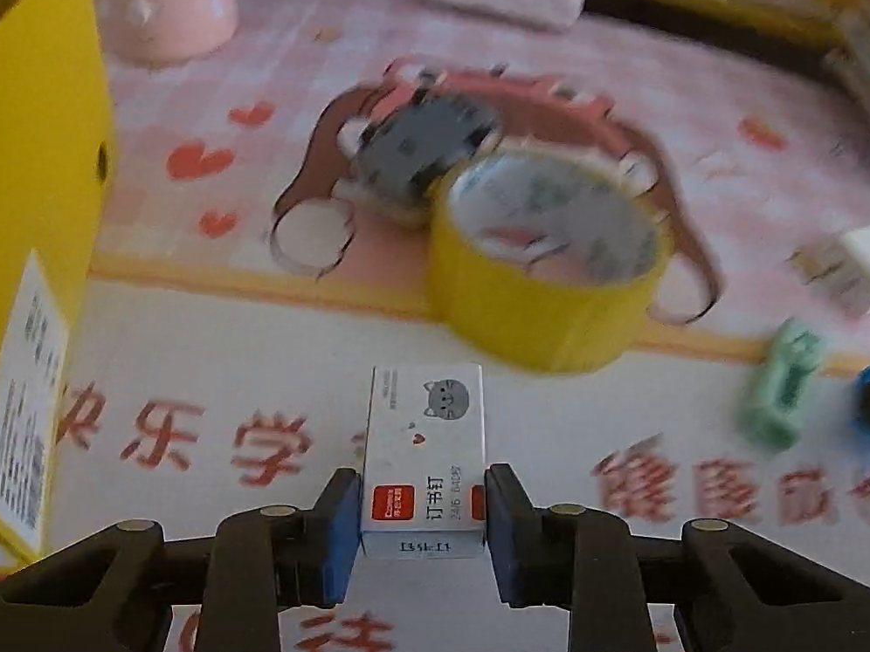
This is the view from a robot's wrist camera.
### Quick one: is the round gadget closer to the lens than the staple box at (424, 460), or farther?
Farther

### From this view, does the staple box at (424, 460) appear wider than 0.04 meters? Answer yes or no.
No

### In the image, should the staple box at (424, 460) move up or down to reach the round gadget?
Up

